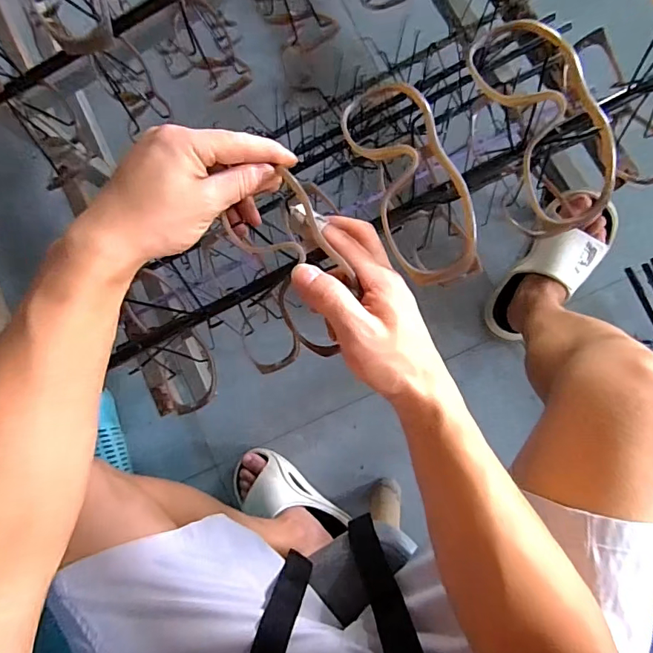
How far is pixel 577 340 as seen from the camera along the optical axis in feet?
1.438

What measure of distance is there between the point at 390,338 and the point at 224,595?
333mm

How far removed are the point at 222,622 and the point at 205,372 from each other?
0.372m

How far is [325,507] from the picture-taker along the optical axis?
0.726 meters

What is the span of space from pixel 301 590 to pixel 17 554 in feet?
0.994

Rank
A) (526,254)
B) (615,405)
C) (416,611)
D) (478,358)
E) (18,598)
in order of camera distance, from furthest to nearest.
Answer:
(478,358) → (526,254) → (416,611) → (615,405) → (18,598)

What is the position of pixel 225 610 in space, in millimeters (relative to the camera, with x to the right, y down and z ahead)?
(-94, 265, 432)

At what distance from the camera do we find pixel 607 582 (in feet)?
1.057

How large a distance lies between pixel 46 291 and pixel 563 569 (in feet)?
1.177

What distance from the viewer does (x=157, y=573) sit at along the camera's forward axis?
43.3cm

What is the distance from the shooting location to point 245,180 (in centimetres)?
29.8

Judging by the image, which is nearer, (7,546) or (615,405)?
(7,546)

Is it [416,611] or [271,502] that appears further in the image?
[271,502]

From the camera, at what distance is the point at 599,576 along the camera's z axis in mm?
323

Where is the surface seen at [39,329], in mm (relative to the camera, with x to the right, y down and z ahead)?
(-155, 1, 251)

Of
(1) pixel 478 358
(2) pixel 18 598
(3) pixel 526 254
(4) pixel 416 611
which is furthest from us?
(1) pixel 478 358

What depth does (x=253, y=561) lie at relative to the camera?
1.631ft

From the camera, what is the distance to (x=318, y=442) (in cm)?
78.2

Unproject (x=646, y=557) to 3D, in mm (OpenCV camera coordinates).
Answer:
(225, 163, 326)

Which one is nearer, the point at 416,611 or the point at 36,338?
the point at 36,338

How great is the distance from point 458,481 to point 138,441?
0.646 m

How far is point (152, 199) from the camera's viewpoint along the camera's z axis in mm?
267

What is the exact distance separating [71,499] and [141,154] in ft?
0.676
